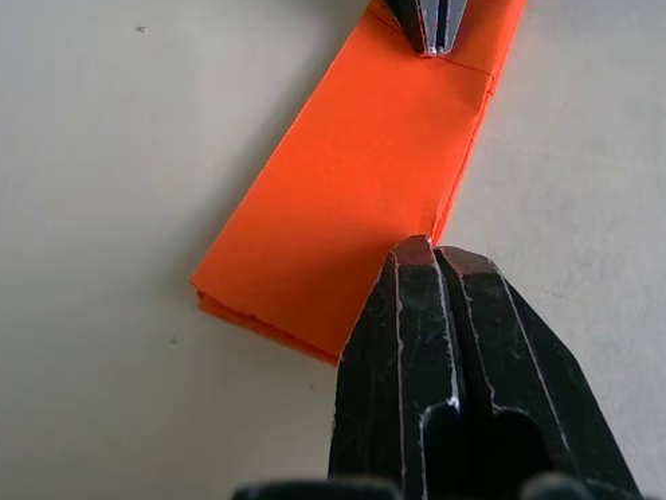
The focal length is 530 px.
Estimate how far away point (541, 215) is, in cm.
10.8
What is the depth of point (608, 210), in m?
0.11
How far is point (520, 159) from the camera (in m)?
0.11
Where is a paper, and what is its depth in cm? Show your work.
Position in the image: (364, 172)
Edges: (313, 93), (457, 187)
Span in the image = √((457 − 313)² + (187 − 93)²) = 172 px
Actual span ≈ 3.6 cm
Distance = focal length × actual span ÷ span in the image = 530 × 3.6 ÷ 172 = 11.1 cm
